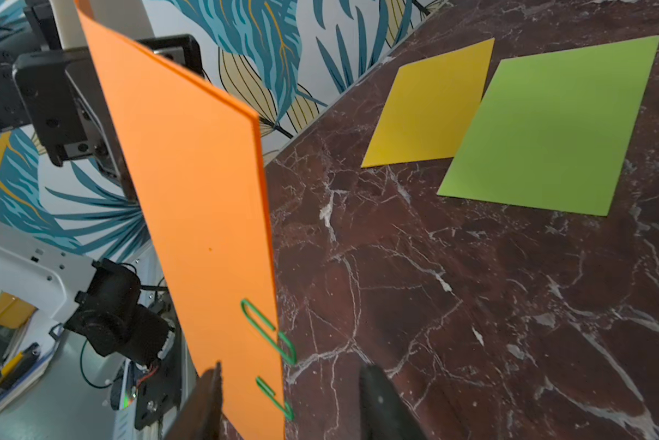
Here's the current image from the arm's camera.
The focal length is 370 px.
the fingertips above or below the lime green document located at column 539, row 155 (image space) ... below
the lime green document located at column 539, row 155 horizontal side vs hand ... right
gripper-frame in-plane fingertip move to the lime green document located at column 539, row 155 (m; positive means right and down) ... 0.247, 0.060
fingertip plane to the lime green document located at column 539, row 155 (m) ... 0.275
